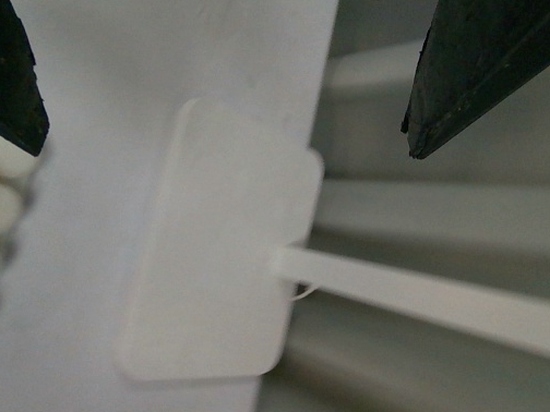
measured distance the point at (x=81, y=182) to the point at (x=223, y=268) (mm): 133
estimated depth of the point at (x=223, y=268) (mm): 363
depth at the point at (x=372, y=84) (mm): 469
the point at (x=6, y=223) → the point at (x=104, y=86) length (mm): 110
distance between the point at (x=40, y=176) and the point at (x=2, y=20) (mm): 204
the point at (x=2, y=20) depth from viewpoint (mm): 85
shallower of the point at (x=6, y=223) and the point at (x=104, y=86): point at (x=6, y=223)
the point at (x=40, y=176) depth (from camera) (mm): 267
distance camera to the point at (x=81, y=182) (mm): 286
